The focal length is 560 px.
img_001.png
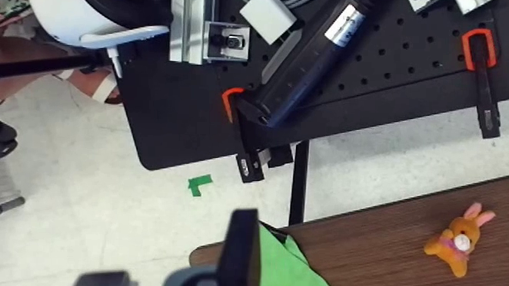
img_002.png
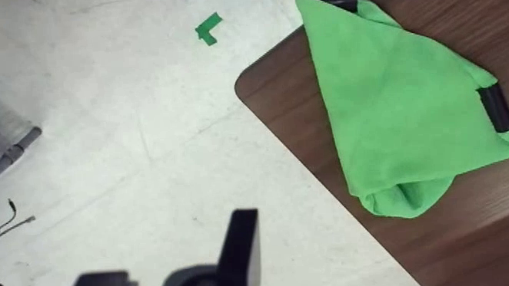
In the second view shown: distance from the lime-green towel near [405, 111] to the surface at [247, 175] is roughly 1099 millimetres
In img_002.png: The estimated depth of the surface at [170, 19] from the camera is 1380 millimetres.
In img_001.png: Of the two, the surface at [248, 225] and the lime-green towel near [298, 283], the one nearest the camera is the surface at [248, 225].
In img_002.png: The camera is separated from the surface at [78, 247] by 1960 millimetres.
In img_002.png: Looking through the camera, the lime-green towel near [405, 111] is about 525 millimetres away.
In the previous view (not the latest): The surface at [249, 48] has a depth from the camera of 639 millimetres.
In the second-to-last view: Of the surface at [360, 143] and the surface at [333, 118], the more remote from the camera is the surface at [360, 143].
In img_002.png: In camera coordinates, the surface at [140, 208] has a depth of 1787 millimetres.
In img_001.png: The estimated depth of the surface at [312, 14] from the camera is 605 millimetres.
